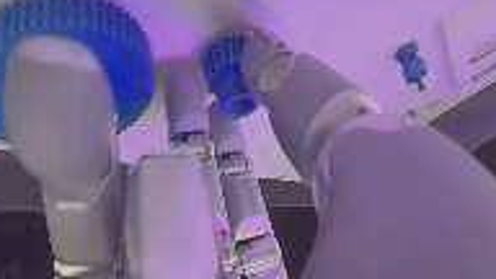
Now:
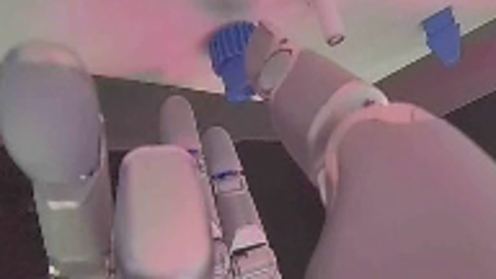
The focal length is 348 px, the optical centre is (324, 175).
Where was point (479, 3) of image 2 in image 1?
[434, 104]
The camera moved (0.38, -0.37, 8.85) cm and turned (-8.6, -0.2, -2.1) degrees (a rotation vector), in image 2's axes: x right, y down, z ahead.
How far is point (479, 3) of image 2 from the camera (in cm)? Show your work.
In image 1: (434, 104)
Lens distortion: too large to triangulate
Depth by eye ≈ 19.5 cm
